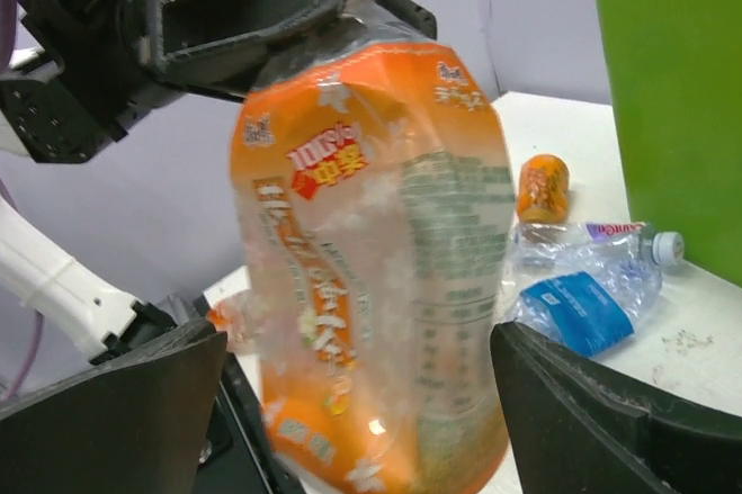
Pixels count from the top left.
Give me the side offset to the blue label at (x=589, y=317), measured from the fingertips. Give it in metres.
It comes to 0.209 metres right.
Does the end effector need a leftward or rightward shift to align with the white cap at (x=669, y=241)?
Right for the white cap at (x=669, y=241).
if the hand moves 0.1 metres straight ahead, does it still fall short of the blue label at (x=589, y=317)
Yep
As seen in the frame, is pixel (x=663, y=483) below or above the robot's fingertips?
In the frame, pixel (x=663, y=483) is below the robot's fingertips.
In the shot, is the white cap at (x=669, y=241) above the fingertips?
Yep.
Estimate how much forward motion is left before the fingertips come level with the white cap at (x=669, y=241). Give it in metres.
The white cap at (x=669, y=241): 0.237 metres.
